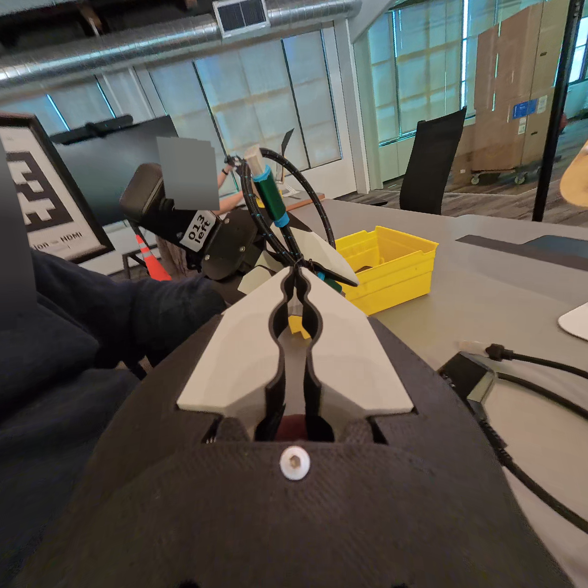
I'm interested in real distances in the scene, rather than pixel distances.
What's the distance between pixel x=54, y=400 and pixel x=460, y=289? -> 599 mm
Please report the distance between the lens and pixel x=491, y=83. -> 2890 mm
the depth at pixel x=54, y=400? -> 220 mm
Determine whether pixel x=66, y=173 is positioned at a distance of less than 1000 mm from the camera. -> yes
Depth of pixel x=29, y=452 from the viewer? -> 176 mm
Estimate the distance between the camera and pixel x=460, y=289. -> 474 mm
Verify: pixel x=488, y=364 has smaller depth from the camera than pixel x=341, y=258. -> no
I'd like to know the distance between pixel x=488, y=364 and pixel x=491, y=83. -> 4168 mm
